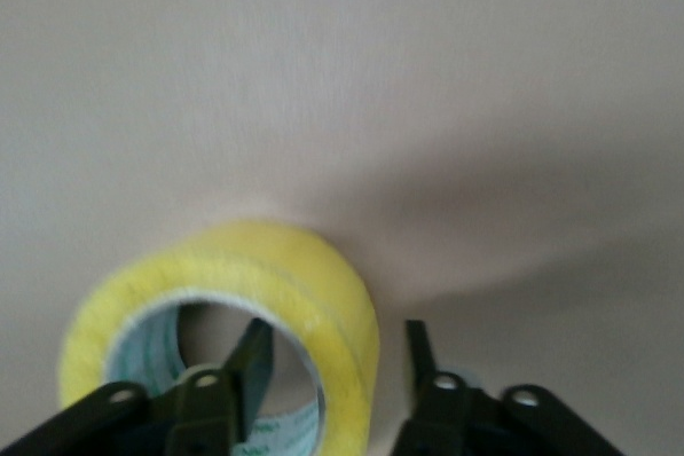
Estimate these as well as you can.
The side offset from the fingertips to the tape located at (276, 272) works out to 19 mm left.
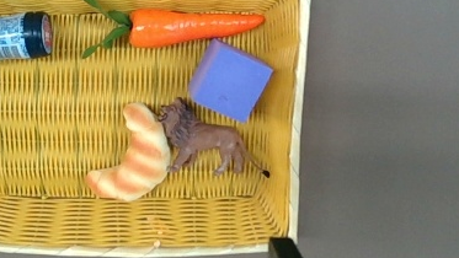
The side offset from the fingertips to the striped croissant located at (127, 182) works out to 26 mm left.
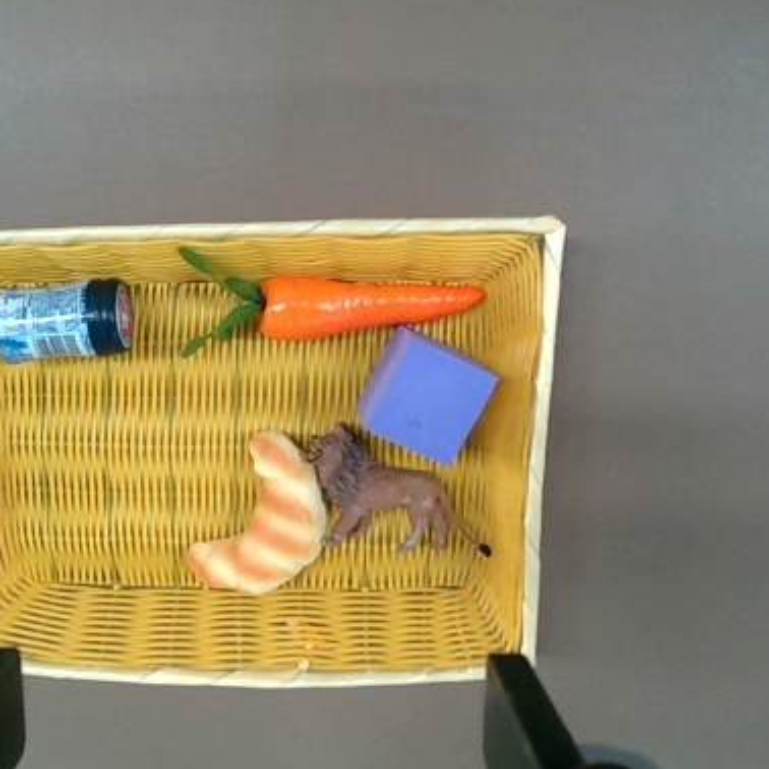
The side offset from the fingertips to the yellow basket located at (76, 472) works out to 151 mm left.
